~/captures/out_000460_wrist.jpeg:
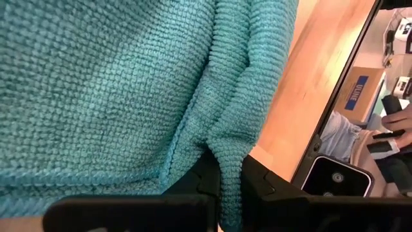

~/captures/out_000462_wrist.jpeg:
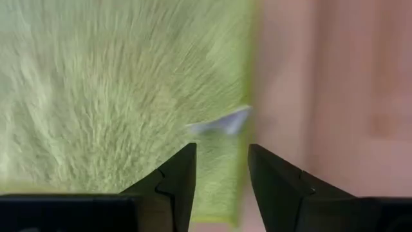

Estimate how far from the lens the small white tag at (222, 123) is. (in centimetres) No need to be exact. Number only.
13
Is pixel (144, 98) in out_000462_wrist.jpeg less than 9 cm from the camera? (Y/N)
N.
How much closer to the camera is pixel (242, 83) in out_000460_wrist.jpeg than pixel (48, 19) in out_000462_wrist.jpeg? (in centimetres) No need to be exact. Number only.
4
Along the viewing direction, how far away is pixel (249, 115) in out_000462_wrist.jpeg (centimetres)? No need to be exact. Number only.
13
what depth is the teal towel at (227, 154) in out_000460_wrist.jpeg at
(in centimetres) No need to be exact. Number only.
8
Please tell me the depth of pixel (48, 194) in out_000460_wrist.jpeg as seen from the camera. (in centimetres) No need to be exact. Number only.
8
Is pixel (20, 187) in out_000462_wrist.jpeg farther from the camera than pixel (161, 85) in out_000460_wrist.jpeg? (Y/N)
Y.
